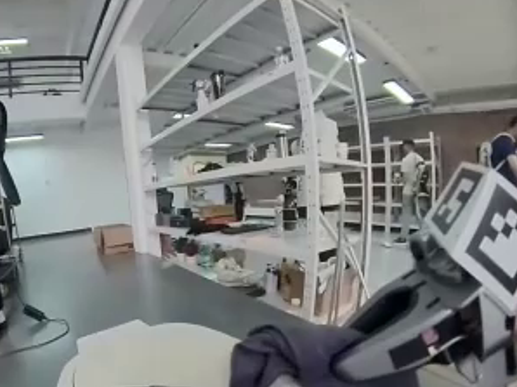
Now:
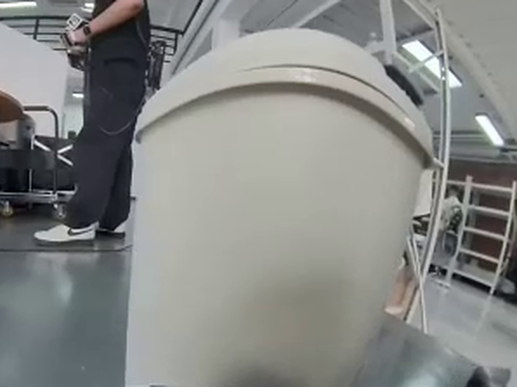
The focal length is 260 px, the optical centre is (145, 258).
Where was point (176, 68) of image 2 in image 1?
[86, 97]
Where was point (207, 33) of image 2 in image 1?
[110, 59]
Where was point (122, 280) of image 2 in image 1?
hidden
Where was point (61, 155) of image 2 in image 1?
out of view
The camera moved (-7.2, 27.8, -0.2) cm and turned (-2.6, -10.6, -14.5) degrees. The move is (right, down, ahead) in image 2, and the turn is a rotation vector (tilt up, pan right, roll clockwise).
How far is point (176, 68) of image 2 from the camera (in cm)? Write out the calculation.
Match in image 1: (86, 97)
Lens distortion: too large to triangulate
Depth ≈ 407.9 cm
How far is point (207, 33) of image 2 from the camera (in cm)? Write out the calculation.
Match in image 1: (110, 59)
Lens distortion: too large to triangulate
Depth ≈ 266.0 cm
